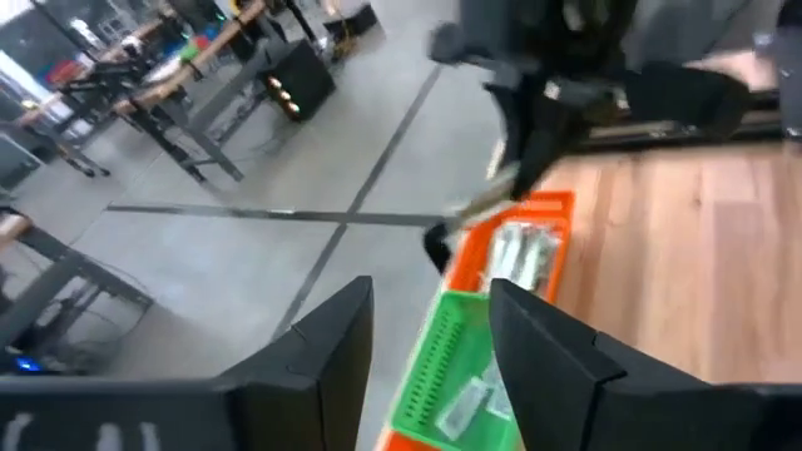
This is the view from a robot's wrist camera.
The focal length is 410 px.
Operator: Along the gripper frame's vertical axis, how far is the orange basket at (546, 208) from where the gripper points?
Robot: Down by 8.5 cm.
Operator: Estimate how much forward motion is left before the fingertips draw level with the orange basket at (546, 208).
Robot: 36.1 cm.
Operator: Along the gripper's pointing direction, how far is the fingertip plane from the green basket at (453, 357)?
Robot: 27.4 cm.
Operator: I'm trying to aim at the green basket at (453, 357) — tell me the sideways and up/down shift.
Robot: Right by 4.3 cm, down by 22.9 cm.
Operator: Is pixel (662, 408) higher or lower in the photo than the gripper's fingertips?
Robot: Lower.
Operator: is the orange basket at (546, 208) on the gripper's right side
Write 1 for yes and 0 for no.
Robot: 1
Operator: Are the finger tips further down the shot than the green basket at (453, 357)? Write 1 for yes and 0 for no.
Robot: 0.
